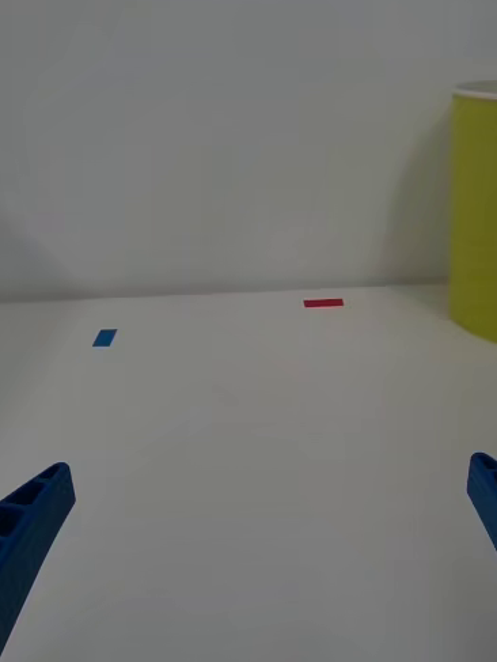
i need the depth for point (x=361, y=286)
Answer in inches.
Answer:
The z-distance from the camera to point (x=361, y=286) is 25.8 inches.
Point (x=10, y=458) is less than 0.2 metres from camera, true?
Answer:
No.
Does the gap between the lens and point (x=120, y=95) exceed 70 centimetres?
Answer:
No.
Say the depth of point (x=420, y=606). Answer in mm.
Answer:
The camera is separated from point (x=420, y=606) by 274 millimetres.
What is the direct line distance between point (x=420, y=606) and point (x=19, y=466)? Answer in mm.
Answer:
The real-world distance between point (x=420, y=606) and point (x=19, y=466) is approximately 286 millimetres.
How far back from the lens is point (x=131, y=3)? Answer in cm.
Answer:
The depth of point (x=131, y=3) is 52.5 centimetres.
